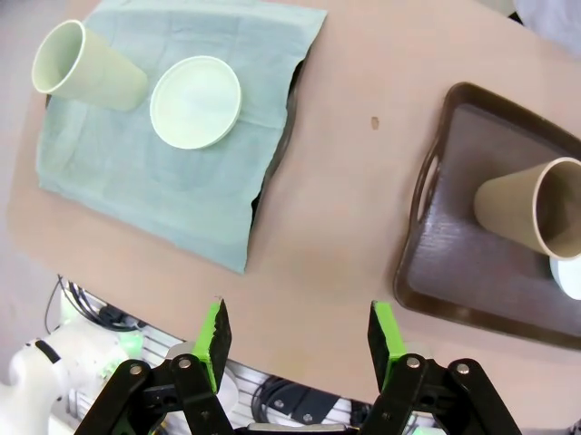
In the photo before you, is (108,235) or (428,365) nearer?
(428,365)

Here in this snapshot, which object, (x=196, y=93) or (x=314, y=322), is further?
(x=314, y=322)

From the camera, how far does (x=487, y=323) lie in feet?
1.182

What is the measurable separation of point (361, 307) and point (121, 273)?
1.138 ft

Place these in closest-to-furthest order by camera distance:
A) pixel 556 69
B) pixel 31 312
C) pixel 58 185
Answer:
pixel 556 69, pixel 58 185, pixel 31 312

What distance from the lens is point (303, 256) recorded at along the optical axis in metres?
0.406

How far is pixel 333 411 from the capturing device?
56.1 cm

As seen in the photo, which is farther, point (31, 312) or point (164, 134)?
point (31, 312)

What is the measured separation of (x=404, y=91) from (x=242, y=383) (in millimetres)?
571

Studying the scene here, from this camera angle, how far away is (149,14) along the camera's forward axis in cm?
38.5

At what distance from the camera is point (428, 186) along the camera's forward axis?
378mm

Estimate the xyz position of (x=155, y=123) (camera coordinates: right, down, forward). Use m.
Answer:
(-0.161, -0.119, 0.357)

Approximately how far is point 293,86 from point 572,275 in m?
0.422

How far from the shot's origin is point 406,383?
89 mm

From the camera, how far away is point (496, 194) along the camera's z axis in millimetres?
298

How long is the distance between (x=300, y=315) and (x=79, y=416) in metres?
0.771

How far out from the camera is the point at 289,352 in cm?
41.9

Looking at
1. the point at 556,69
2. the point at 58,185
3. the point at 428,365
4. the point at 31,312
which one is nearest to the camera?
the point at 428,365

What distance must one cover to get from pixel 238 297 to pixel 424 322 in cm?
24.6

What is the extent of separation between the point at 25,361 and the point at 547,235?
75.5 centimetres

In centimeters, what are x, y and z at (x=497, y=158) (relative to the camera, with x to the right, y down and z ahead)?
(26.4, -8.4, 35.9)

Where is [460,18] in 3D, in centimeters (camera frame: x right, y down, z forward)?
(23.4, -28.4, 35.0)

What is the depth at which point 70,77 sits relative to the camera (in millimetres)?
260
